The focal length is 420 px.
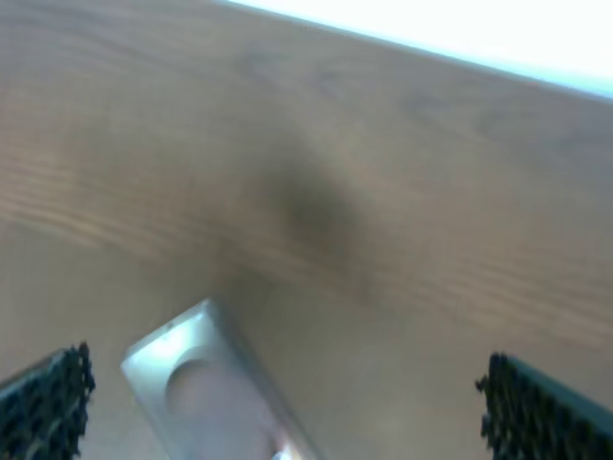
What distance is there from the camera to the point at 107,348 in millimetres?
314

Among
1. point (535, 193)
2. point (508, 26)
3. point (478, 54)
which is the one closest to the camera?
point (535, 193)

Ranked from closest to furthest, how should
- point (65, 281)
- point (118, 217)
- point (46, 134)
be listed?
point (65, 281), point (118, 217), point (46, 134)

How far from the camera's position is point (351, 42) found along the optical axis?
52.4cm

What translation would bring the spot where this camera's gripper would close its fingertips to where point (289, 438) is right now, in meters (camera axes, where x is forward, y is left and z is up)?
(0.215, 0.010, -0.123)

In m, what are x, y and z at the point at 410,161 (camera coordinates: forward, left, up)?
(0.454, -0.113, 0.074)

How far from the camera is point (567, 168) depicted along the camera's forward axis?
1.630 ft

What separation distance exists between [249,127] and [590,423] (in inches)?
16.03

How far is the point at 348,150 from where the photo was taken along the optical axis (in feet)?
1.461

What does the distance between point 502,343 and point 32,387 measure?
0.388 metres

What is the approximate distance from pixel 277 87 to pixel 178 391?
329mm

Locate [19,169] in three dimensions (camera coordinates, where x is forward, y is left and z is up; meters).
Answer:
(0.365, 0.259, 0.055)

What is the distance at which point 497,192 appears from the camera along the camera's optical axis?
45.9 centimetres

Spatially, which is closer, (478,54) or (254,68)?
(254,68)

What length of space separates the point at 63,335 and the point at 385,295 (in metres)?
0.267

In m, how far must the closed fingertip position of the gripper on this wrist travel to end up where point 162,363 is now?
0.246

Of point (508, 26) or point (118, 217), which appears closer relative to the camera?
point (118, 217)

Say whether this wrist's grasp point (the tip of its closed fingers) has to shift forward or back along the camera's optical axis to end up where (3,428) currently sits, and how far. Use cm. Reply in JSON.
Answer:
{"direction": "back", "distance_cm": 3.0}

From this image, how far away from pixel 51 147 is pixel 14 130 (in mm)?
40

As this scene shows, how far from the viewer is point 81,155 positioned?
0.382 m

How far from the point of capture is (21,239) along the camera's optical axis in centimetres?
33.7

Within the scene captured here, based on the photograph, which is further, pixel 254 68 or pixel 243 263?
pixel 254 68

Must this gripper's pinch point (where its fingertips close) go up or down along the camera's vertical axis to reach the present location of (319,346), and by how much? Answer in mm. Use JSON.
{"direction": "down", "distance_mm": 63}

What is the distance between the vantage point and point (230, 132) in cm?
42.6

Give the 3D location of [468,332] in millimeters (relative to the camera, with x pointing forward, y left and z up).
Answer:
(377, -146, -93)

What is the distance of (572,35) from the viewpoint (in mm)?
504

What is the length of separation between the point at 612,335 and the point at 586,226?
12.0 centimetres
